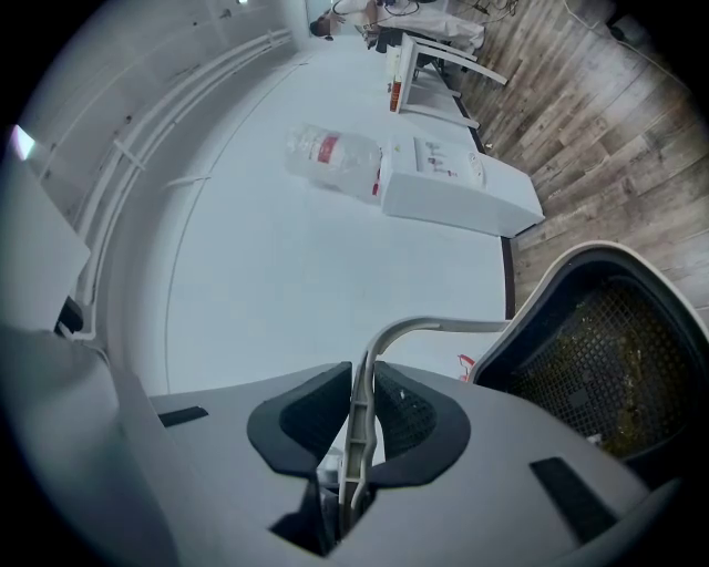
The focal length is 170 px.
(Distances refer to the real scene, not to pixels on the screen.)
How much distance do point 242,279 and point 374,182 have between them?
74.7cm

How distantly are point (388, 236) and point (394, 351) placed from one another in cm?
51.8

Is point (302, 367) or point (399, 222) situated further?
point (399, 222)

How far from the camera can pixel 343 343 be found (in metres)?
0.67

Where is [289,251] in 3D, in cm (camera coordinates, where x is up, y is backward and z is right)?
(13.8, -72.7, -31.5)

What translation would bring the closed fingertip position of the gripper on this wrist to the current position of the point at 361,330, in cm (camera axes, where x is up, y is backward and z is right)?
(-14.9, -57.5, 1.9)

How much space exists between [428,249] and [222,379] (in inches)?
45.96

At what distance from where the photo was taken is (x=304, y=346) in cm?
65.5

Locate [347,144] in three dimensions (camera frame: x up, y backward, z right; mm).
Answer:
(555, -564, -46)

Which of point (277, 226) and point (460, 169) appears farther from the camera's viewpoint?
point (277, 226)

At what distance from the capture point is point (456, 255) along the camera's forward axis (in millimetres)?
774

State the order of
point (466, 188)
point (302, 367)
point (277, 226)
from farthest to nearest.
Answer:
1. point (277, 226)
2. point (302, 367)
3. point (466, 188)

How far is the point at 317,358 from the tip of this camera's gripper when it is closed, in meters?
0.62

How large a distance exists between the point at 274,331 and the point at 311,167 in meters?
0.74

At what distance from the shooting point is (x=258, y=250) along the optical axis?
719 millimetres

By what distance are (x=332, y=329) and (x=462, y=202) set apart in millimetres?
772

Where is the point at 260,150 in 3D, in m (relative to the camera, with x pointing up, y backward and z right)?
(0.874, -0.844, -0.647)

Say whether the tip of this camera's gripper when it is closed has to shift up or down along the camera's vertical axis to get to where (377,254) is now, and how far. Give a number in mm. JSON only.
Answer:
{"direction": "up", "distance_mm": 180}

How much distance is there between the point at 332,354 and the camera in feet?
2.15

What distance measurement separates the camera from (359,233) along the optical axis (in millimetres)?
763

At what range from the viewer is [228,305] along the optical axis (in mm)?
662

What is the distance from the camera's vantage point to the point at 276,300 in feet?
2.24

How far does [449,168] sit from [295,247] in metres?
0.73

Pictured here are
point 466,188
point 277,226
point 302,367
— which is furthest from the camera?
point 277,226

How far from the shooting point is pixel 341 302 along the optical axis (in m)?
0.70

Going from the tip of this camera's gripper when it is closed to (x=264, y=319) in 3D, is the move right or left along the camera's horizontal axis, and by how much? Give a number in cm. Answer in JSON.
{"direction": "left", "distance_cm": 40.4}
